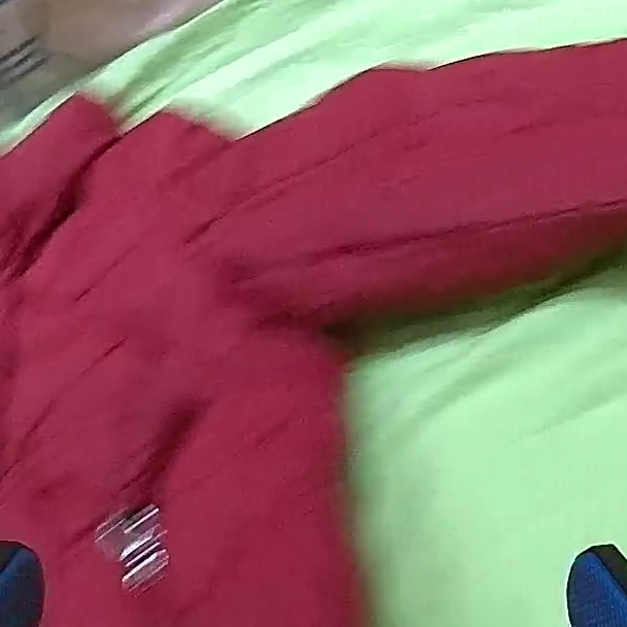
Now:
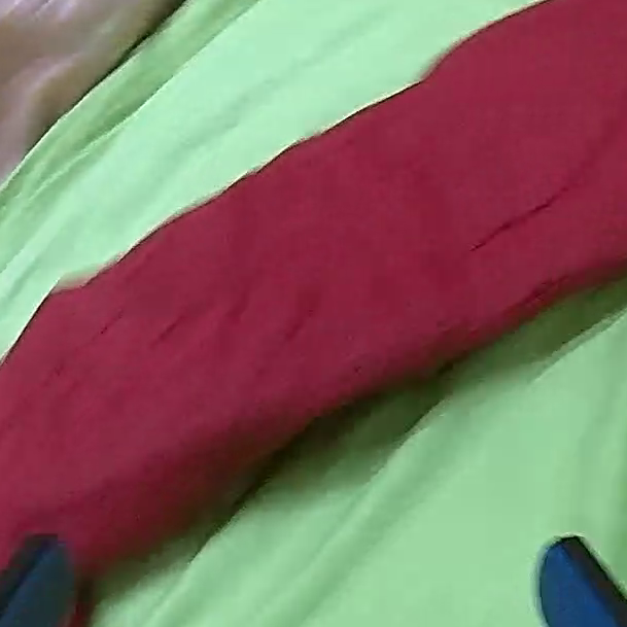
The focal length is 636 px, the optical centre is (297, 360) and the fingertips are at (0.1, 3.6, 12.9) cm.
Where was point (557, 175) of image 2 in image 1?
out of view
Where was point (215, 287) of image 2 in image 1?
[558, 112]
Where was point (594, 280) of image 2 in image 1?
out of view
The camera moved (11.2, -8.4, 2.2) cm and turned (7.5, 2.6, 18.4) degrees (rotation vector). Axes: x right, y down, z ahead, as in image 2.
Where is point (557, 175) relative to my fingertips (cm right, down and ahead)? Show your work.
In image 1: out of view, so can't triangulate
Depth ≈ 19.4 cm
Right of the camera ≈ 8.7 cm
Down from the camera ≈ -6.2 cm
From the fingertips = (right, down, depth) - fingertips = (8.7, -6.2, 19.4) - (0.1, 3.6, 12.9) = (8.6, -9.8, 6.5) cm
Between the fingers? no
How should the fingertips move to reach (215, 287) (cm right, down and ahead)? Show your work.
In image 1: (558, 112)
Lens distortion: too large to triangulate
Depth ≈ 26.0 cm
Right of the camera = (x - centre x) * depth / focal length = (215 - 297) * 26.0 / 636 = -3.4 cm
Down from the camera = (y - centre y) * depth / focal length = (287 - 360) * 26.0 / 636 = -3.0 cm
From the fingertips = (right, down, depth) - fingertips = (-3.4, -3.0, 26.0) - (0.1, 3.6, 12.9) = (-3.5, -6.6, 13.1) cm
Between the fingers? no
